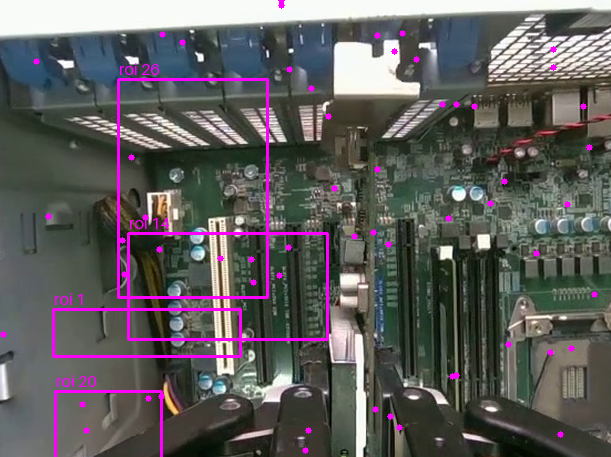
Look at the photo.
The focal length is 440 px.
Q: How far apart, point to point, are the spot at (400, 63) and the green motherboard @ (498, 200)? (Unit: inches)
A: The distance is about 5.4 in.
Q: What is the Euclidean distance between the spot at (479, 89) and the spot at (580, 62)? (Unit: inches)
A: ~2.9 in
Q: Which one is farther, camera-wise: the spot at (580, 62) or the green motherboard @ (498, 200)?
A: The green motherboard @ (498, 200) is the farther one.
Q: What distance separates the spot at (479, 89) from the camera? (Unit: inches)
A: 5.5 in from the camera.
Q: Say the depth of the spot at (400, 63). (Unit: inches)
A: Depth: 5.3 in.
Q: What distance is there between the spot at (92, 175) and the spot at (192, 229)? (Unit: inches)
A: I get 2.7 in.
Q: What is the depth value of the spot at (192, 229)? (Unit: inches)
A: Maybe 9.8 in.
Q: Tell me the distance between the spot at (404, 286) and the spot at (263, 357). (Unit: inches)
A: About 3.5 in.
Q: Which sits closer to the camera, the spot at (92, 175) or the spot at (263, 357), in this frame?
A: The nearer one is the spot at (92, 175).
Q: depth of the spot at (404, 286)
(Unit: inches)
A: It's about 9.6 in away.
